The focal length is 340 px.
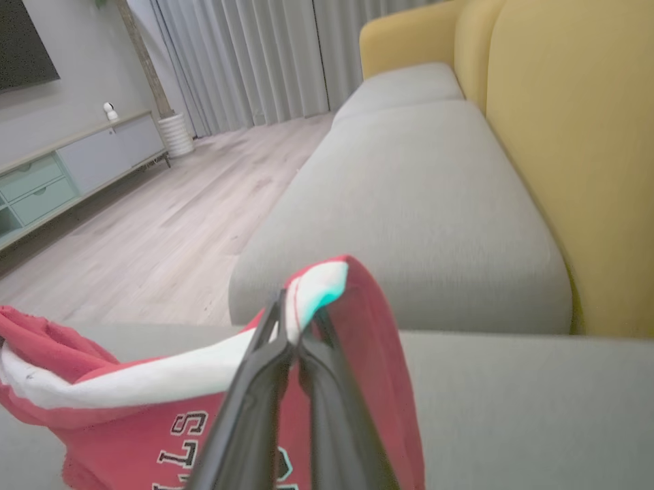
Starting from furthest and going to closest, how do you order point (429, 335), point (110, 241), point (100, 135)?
point (100, 135), point (110, 241), point (429, 335)

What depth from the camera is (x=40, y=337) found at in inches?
7.61

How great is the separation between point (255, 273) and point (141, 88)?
3497 mm

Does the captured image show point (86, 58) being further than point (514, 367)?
Yes

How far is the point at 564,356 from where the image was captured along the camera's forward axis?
33.8 cm

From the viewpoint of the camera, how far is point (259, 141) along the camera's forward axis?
10.392ft

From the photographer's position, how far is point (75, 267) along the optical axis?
160.3 cm

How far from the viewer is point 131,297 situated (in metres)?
1.250

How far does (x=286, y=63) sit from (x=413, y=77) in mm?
1965

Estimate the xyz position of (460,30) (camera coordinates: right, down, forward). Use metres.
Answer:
(0.725, -1.173, 1.979)

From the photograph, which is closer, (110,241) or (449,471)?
(449,471)

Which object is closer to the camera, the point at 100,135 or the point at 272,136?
the point at 100,135

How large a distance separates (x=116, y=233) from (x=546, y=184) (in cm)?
207.5

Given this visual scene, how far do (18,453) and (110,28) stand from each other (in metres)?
3.740

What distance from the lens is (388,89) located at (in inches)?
72.24

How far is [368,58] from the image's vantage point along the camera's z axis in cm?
258.4

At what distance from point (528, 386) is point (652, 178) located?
0.262 metres

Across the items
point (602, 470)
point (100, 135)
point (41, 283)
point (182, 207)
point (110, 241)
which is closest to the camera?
point (602, 470)

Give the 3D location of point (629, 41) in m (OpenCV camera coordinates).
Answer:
(0.354, -0.239, 0.426)

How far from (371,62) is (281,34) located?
1305 mm

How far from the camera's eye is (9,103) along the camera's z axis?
2050 mm

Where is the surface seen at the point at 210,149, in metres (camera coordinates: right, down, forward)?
(-1.162, -0.957, 3.328)

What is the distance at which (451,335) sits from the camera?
391 millimetres
